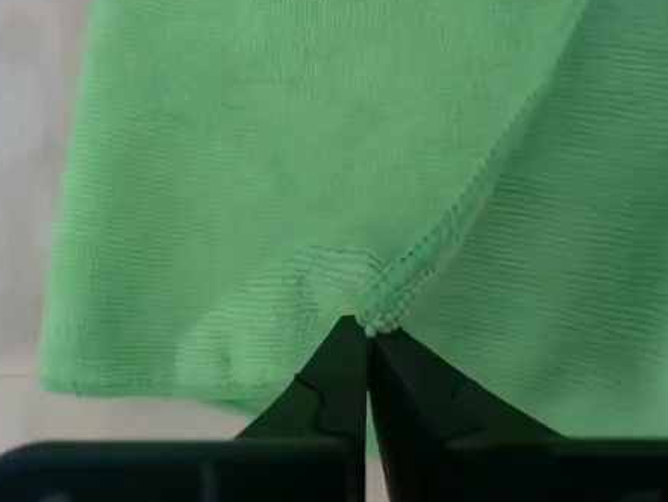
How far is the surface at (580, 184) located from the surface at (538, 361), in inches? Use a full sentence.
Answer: Measured point to point, the surface at (580, 184) and the surface at (538, 361) are 2.0 inches apart.
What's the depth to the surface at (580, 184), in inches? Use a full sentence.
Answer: Measured from the camera, the surface at (580, 184) is 5.5 inches away.
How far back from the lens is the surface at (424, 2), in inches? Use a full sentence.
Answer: The scene depth at the surface at (424, 2) is 5.8 inches.
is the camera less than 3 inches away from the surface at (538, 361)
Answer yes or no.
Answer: no
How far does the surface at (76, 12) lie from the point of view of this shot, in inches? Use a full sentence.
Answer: The surface at (76, 12) appears at a camera distance of 7.1 inches.
